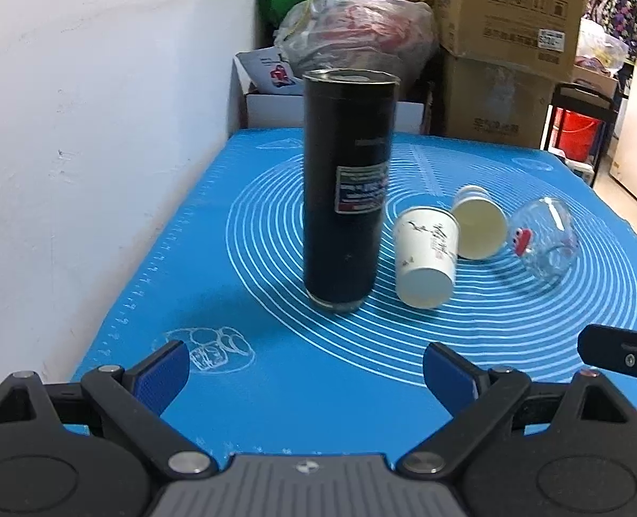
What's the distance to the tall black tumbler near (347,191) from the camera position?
Its depth is about 27.9 centimetres.
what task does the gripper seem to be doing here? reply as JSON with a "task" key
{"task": "likely picking up or moving cups and containers on a table"}
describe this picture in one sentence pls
A black two-jawed gripper faces a blue mat with white circles holding a tall black cylinder, two paper cups and a clear container, with boxes and bags behind.
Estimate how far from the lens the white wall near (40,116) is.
Roughly 24.2 centimetres.
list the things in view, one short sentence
A black cylinder, two paper cups, a clear cup or jar, a blue mat, cardboard boxes, a plastic bag, a white wall and a black gripper.
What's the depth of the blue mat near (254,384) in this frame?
Depth: 28.3 centimetres.
